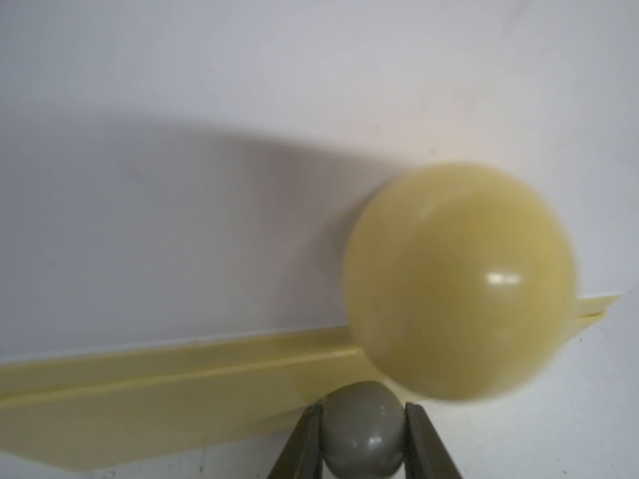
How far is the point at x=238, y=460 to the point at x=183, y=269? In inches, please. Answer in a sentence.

The actual distance between the point at x=238, y=460 and the point at x=183, y=269 is close to 3.7 inches.

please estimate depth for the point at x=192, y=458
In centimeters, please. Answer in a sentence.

In camera coordinates, the point at x=192, y=458 has a depth of 10.3 centimeters.

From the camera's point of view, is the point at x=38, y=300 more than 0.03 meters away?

yep

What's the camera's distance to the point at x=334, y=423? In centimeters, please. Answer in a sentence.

In this image, the depth of the point at x=334, y=423 is roughly 7.4 centimeters.

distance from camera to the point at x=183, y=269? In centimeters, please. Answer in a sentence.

Along the camera's viewing axis, the point at x=183, y=269 is 4.5 centimeters out.

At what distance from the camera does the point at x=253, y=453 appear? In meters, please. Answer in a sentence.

Relative to the camera, the point at x=253, y=453 sits at a depth of 0.105 meters.

